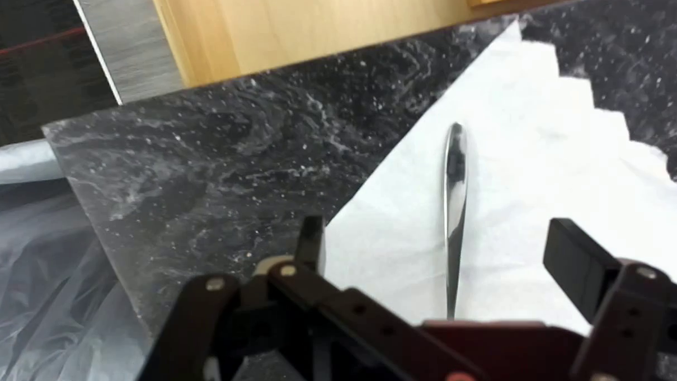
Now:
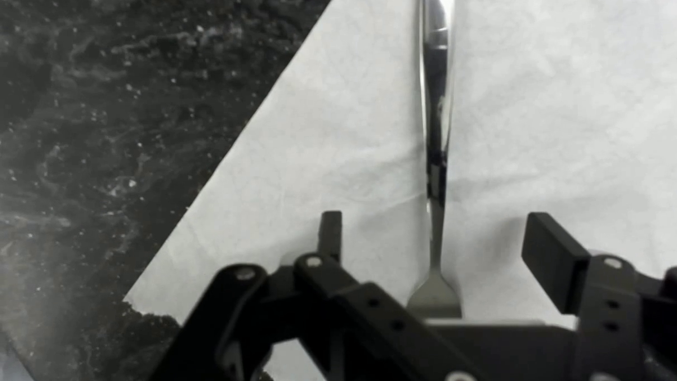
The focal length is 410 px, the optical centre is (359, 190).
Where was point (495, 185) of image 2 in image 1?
[494, 270]
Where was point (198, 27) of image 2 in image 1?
[302, 166]
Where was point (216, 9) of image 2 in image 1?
[314, 156]
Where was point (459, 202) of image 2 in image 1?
[468, 279]
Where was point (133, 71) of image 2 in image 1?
[258, 189]
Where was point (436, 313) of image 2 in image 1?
hidden
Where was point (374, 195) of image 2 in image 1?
[410, 272]
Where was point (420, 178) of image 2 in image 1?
[442, 263]
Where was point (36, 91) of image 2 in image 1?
[195, 197]
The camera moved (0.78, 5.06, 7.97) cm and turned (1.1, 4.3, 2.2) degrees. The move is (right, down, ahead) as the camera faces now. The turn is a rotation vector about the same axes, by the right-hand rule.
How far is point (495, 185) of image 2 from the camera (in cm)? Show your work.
Match in image 1: (494, 270)
Lens distortion: small
Corrected for the turn = (494, 270) rotated by (-1.1, -4.3, -2.2) degrees = (464, 272)
Shift in y = 272 - 185 = 87 px
Pixels from centre = 272 - 190 = 82 px
Depth = (focal length × move down - pixels from centre × move ahead) / shift = (410 × 5.06 - 82 × 7.97) / 87 = (2074.6 - 653.54) / 87 = 1421.06 / 87 = 16.3 cm
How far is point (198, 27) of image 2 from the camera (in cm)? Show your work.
Match in image 1: (302, 166)
Lens distortion: small
Corrected for the turn = (302, 166) rotated by (-1.1, -4.3, -2.2) degrees = (270, 176)
Shift in y = 176 - 27 = 149 px
Pixels from centre = 176 - 190 = -14 px
Depth = (focal length × move down - pixels from centre × move ahead) / shift = (410 × 5.06 - (-14) × 7.97) / 149 = (2074.6 - (-111.58)) / 149 = 2186.18 / 149 = 14.7 cm
